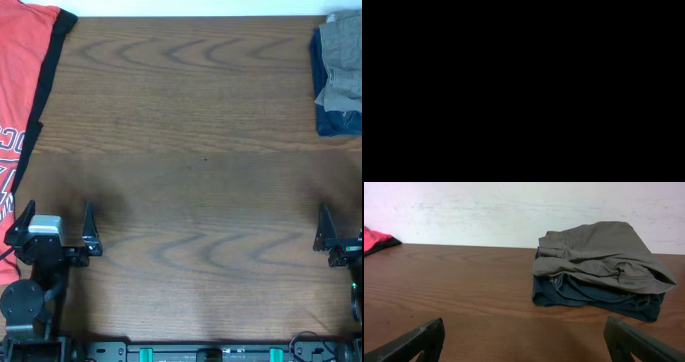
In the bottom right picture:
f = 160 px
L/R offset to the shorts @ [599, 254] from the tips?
Around 14.9 cm to the right.
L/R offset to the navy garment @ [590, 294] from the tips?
Around 13.2 cm to the right.
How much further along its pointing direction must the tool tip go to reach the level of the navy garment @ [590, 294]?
Looks like 20.4 cm.
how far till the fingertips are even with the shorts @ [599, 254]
The shorts @ [599, 254] is 23.1 cm ahead.
